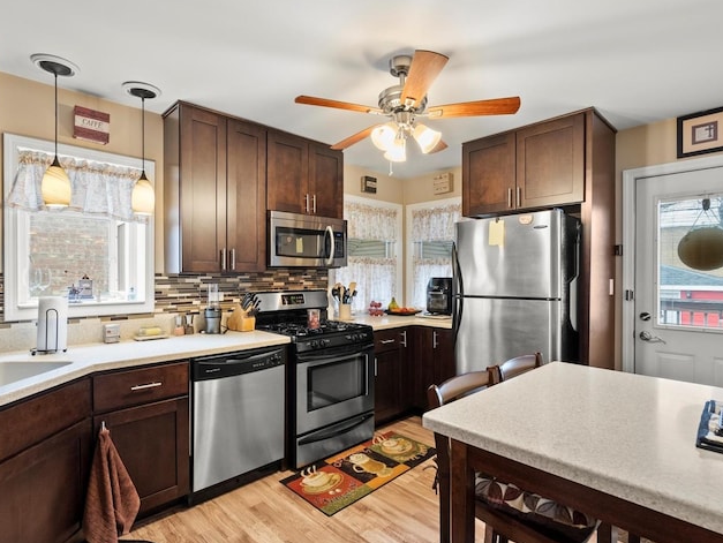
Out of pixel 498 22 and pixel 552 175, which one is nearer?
pixel 498 22

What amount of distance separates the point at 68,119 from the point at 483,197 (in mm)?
2882

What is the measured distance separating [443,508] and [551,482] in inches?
19.8

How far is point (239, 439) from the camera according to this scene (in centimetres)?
241

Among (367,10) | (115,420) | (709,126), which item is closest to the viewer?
(367,10)

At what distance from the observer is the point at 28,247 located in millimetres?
2314

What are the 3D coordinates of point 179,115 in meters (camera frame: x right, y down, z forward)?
(-1.18, -1.00, 2.62)

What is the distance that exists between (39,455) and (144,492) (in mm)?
631

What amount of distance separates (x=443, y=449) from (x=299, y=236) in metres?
2.22

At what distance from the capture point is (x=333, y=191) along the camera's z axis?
11.5 ft

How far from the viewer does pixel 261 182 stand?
3015mm

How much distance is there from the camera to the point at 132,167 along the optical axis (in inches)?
105

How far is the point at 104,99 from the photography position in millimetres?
2564

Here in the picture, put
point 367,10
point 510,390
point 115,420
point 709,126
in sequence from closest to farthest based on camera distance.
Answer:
point 510,390, point 367,10, point 115,420, point 709,126

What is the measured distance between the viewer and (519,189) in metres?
3.05

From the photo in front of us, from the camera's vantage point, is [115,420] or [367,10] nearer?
[367,10]

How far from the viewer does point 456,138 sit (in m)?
3.32

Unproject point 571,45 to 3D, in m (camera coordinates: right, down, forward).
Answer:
(1.01, -1.09, 1.97)

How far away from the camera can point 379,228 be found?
4.31 metres

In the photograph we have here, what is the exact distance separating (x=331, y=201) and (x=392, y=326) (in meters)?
1.19

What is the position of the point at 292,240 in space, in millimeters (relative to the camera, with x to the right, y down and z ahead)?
(-539, -242, 3157)

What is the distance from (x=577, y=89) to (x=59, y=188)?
9.65ft

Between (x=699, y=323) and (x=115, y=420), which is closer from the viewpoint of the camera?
(x=115, y=420)
